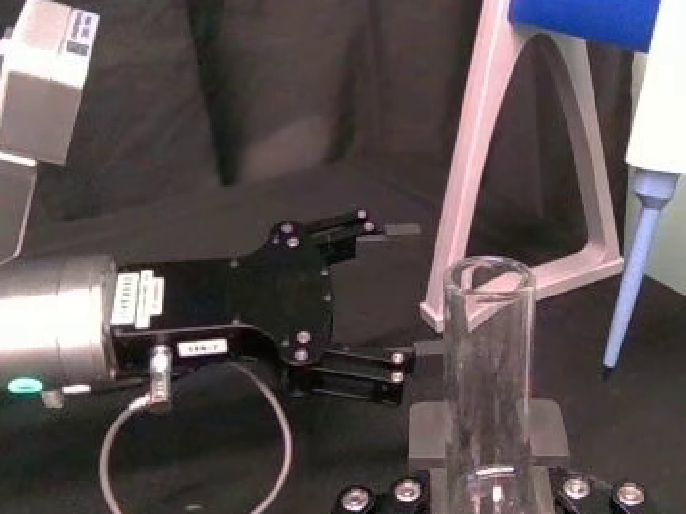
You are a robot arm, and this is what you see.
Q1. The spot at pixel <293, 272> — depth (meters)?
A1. Looks like 0.365 m.

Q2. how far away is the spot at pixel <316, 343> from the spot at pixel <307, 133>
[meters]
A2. Roughly 0.499 m.

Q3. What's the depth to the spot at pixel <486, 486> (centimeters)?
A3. The spot at pixel <486, 486> sits about 14.6 cm away.

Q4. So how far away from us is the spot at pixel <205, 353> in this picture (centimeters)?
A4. 34.7 cm or so.

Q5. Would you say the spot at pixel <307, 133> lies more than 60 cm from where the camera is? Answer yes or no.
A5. yes

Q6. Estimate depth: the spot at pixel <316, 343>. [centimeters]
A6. It's roughly 33.7 cm from the lens.

